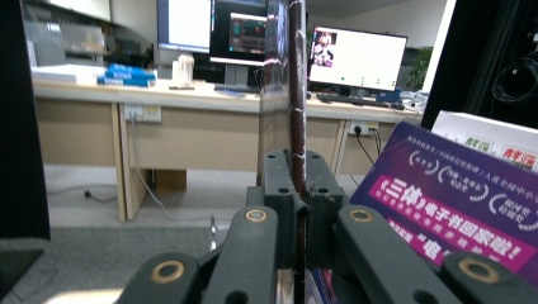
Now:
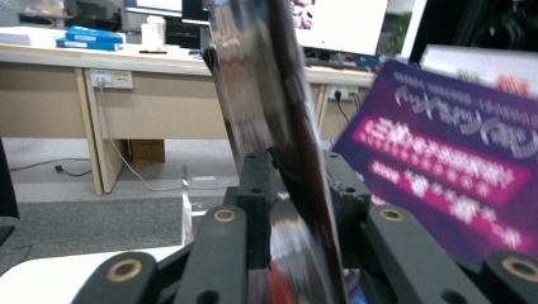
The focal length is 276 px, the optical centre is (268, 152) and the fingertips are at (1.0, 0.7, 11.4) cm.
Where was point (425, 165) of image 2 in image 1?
[436, 227]
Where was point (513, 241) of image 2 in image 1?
out of view
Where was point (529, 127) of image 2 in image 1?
[533, 204]
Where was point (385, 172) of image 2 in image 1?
[398, 231]
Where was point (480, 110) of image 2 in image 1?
[487, 182]
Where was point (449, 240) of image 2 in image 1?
out of view
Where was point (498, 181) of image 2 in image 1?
[505, 252]
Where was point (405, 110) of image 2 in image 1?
[417, 171]
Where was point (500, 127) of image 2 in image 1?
[507, 201]
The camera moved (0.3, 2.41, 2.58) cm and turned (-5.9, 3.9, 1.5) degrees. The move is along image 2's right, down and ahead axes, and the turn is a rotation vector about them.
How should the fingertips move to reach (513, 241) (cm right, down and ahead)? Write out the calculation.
In image 1: out of view, so can't triangulate
Depth ≈ 14.4 cm
Right of the camera = (x − centre x) × depth ÷ focal length = (513 − 268) × 14.4 ÷ 276 = 12.8 cm
Down from the camera = (y − centre y) × depth ÷ focal length = (241 − 152) × 14.4 ÷ 276 = 4.6 cm
From the fingertips = (right, down, depth) − fingertips = (12.8, 4.6, 14.4) − (1.0, 0.7, 11.4) = (11.8, 3.9, 3.0) cm
Between the fingers? no
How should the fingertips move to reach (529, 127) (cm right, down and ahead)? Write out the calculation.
In image 1: (533, 204)
Lens distortion: small
Without the rotation = (533, 204) rotated by (5.9, -3.9, -1.5) degrees = (497, 167)
Shift in y = 167 − 127 = 40 px
Pixels from centre = 167 − 152 = 15 px
Depth = (focal length × move down − pixels from centre × move ahead) ÷ shift = (276 × 2.41 − 15 × 2.58) ÷ 40 = (665.16 − 38.7) ÷ 40 = 626.46 ÷ 40 = 15.7 cm
Right of the camera ≈ 15.0 cm
Down from the camera ≈ -1.4 cm
From the fingertips = (right, down, depth) − fingertips = (15.0, -1.4, 15.7) − (1.0, 0.7, 11.4) = (14.0, -2.1, 4.3) cm
Between the fingers? no
